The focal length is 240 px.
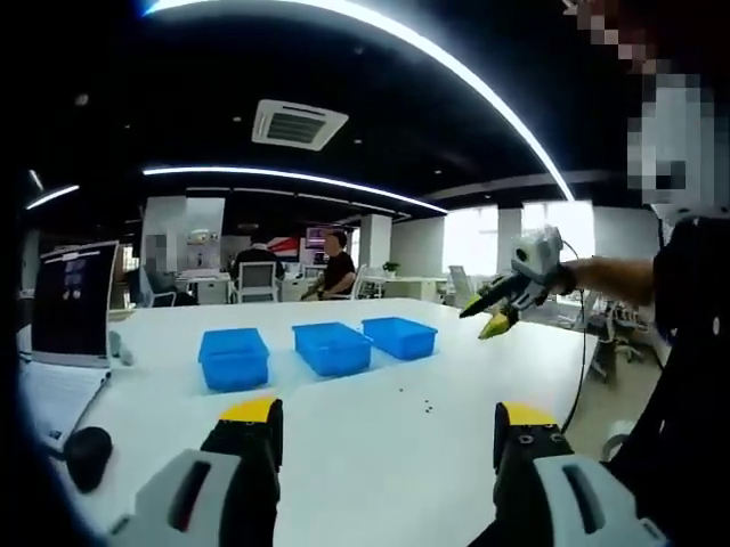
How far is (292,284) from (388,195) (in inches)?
103.38

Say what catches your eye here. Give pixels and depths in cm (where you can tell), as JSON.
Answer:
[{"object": "white counter", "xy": [341, 445], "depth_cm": 22.4}, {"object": "laptop", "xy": [75, 302]}]

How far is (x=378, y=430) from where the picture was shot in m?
0.257

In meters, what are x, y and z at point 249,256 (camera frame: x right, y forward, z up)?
(-1.500, 2.399, 0.425)

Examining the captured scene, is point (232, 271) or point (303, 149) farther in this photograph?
point (303, 149)

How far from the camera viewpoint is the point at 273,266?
2.533 m

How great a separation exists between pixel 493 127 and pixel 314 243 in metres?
2.920

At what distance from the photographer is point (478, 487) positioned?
0.156 m

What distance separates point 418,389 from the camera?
1.203ft

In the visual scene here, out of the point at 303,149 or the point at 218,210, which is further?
the point at 218,210

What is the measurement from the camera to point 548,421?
0.256 feet

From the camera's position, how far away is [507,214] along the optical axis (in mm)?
4453

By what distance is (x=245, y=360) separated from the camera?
321mm

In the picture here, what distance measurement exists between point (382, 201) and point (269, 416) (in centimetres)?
528.9

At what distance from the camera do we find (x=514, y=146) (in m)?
2.336

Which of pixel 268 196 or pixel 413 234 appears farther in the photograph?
pixel 413 234

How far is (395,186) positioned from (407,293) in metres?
2.086

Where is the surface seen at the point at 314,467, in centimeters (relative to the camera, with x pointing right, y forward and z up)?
(-6.6, 18.3, -16.8)
